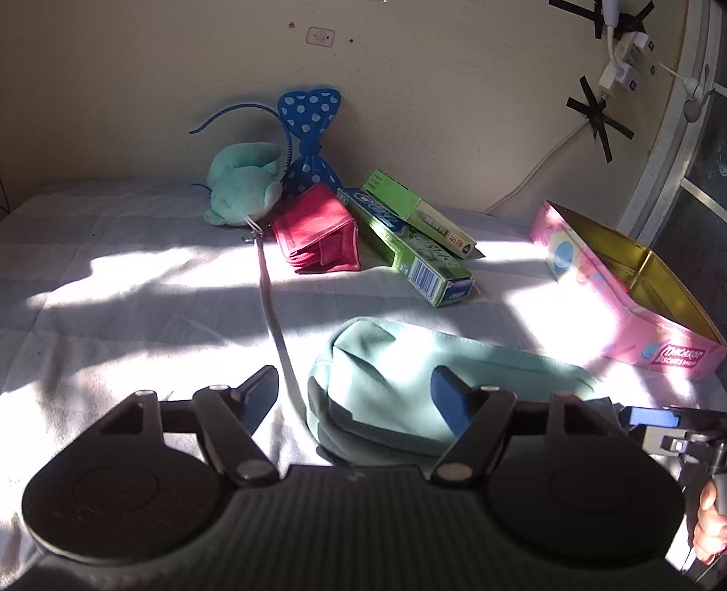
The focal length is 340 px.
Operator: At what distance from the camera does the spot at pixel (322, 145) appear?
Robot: 17.1 in
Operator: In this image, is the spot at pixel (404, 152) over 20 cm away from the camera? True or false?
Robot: True
